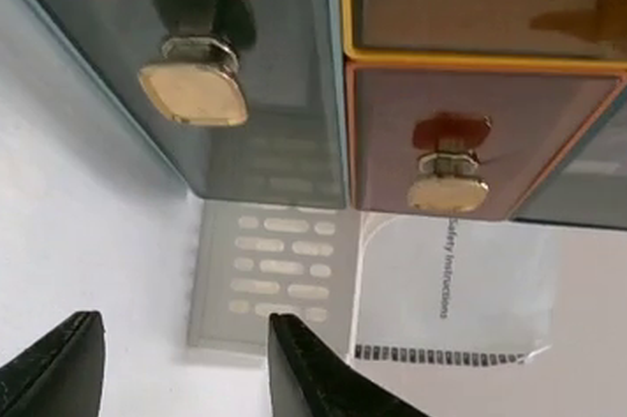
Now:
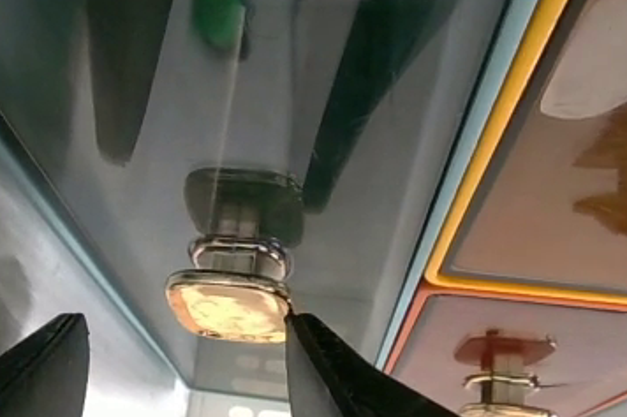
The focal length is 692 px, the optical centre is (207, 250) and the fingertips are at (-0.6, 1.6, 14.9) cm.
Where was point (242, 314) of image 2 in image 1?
[204, 98]
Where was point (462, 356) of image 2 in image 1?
[414, 141]
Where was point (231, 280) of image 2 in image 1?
[192, 69]
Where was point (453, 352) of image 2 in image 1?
[405, 138]
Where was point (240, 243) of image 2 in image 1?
[196, 37]
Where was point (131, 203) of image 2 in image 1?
[123, 17]
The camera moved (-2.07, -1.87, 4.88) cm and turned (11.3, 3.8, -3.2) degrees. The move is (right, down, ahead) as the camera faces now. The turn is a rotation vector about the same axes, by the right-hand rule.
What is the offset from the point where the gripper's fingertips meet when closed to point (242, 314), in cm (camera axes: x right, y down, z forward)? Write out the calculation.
In image 1: (204, 98)
Lens distortion: small
Corrected for the turn = (204, 98) rotated by (-11.3, -3.8, 3.2) degrees = (163, 235)
Parallax in x = 163 - 242 = -79 px
Pixels from centre = 163 - 207 = -44 px
Depth = (focal length * move right - pixels from centre * move ahead) / parallax = (692 * (-2.07) - (-44) * 4.88) / (-79) = (-1432.44 - (-214.72)) / (-79) = -1217.72 / (-79) = 15.4 cm
Right of the camera = (x - centre x) * depth / focal length = (242 - 207) * 15.4 / 692 = 0.8 cm
Down from the camera = (y - centre y) * depth / focal length = (314 - 250) * 15.4 / 692 = 1.4 cm
From the fingertips = (right, down, depth) - fingertips = (0.8, 1.4, 15.4) - (-0.6, 1.6, 14.9) = (1.4, -0.2, 0.5) cm
Would the fingertips close on that exact spot? yes
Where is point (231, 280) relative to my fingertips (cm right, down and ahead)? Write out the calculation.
In image 1: (192, 69)
Lens distortion: small
Corrected for the turn = (192, 69) rotated by (-11.3, -3.8, 3.2) degrees = (153, 207)
Parallax in x = 153 - 231 = -78 px
Pixels from centre = 153 - 207 = -54 px
Depth = (focal length * move right - pixels from centre * move ahead) / parallax = (692 * (-2.07) - (-54) * 4.88) / (-78) = (-1432.44 - (-263.52)) / (-78) = -1168.92 / (-78) = 15.0 cm
Right of the camera = (x - centre x) * depth / focal length = (231 - 207) * 15.0 / 692 = 0.5 cm
Down from the camera = (y - centre y) * depth / focal length = (280 - 250) * 15.0 / 692 = 0.7 cm
From the fingertips = (right, down, depth) - fingertips = (0.5, 0.7, 15.0) - (-0.6, 1.6, 14.9) = (1.1, -0.9, 0.1) cm
Would the fingertips close on that exact spot? maybe
